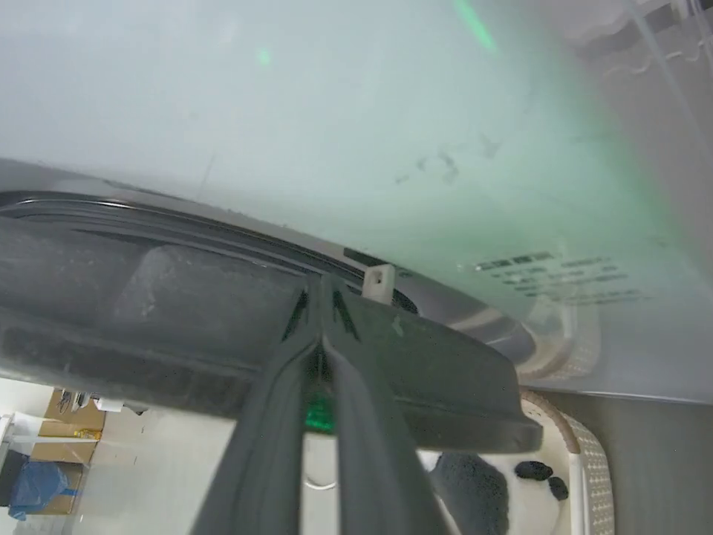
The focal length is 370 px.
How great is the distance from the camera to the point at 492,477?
0.444 metres

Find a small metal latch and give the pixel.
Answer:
[379, 282]

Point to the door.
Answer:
(62, 296)

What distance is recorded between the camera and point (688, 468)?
1.373 ft

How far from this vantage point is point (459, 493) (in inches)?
18.05

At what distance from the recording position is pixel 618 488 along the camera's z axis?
453 millimetres

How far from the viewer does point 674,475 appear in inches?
16.74

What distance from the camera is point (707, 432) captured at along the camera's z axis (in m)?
0.416
